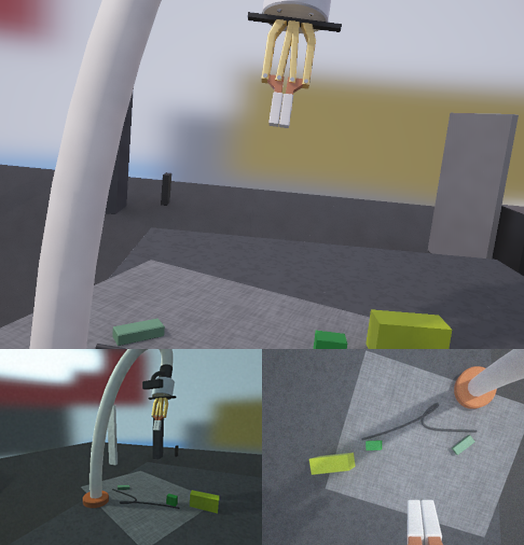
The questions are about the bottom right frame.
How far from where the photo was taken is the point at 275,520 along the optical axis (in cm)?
40.6

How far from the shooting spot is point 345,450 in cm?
38.2

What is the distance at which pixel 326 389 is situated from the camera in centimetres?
37.4

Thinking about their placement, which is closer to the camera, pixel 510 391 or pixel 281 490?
pixel 281 490

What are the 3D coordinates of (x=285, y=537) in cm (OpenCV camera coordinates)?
(-26.5, 22.5, 40.9)

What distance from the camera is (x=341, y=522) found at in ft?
1.30

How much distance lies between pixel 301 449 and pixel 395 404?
0.817ft

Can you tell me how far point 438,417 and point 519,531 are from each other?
1179 mm

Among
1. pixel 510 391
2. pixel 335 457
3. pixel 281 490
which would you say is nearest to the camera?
pixel 335 457

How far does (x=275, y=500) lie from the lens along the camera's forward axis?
0.40 metres

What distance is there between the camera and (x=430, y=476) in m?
0.37

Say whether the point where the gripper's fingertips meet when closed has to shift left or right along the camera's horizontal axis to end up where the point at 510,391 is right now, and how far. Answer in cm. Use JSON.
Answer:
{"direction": "right", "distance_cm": 72.1}

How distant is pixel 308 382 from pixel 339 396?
77mm

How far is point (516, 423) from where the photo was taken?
0.35 metres

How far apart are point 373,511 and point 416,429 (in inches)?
8.88

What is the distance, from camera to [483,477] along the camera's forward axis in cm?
36.5

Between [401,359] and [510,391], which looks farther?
[510,391]

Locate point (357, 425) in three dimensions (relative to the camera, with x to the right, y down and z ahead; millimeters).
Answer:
(-82, -49, 375)

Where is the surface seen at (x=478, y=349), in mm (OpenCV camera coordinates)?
(196, -224, 345)

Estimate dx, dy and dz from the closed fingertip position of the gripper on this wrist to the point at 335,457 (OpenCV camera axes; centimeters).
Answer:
(-14.4, -3.0, 20.8)

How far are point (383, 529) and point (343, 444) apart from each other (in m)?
0.23

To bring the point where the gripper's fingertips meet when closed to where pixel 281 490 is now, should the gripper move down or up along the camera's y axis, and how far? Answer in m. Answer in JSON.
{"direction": "down", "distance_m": 0.055}

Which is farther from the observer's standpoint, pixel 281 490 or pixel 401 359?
pixel 281 490

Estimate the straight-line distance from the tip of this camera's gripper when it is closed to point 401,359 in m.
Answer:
0.34

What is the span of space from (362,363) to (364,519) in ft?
1.22

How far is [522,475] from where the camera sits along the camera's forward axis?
3.192 feet

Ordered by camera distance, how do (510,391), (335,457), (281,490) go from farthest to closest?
(510,391), (281,490), (335,457)
